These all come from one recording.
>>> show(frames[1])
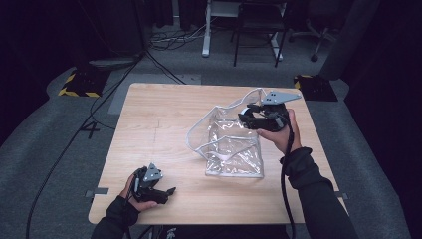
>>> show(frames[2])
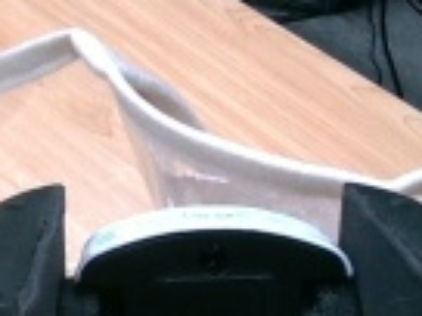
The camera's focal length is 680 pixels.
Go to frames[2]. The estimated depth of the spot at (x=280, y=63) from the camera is 49.4 cm.
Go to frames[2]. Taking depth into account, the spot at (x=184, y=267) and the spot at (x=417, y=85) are 164.1 cm apart.
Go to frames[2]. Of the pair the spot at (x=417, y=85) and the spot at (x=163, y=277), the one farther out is the spot at (x=417, y=85).
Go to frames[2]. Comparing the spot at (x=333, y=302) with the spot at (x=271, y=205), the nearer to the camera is the spot at (x=333, y=302).
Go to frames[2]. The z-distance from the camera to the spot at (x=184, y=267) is 9.1 cm.
